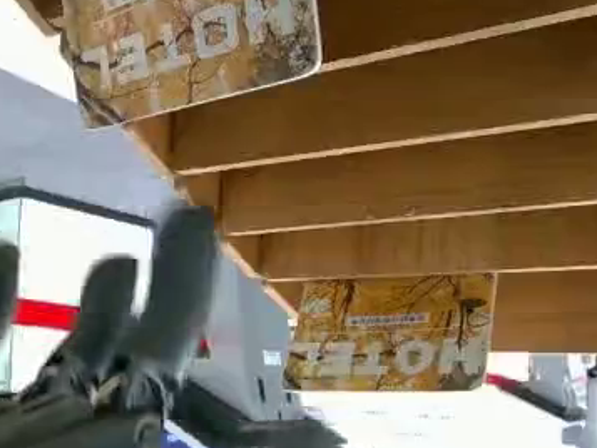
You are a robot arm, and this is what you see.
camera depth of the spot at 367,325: 8.1 inches
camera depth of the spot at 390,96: 6.4 inches
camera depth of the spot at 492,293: 7.7 inches
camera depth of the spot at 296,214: 7.6 inches
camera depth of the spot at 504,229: 7.7 inches
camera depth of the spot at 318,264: 8.4 inches
